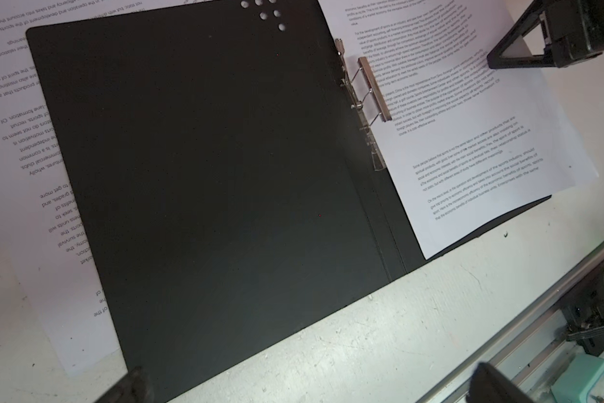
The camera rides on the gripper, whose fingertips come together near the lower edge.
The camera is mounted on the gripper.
Relative move from jaws to the metal spine clip at pixel (384, 115)? -> Right by 83 millimeters, up by 13 millimeters, forward by 271 millimeters
Which way is the folder at pixel (245, 222) from the fingertips, left or right, and how far? -> Left by 52 millimeters
Along the line the hand is pointing, how far ahead of the fingertips does the folder at pixel (245, 222) lie? -> Approx. 195 millimeters
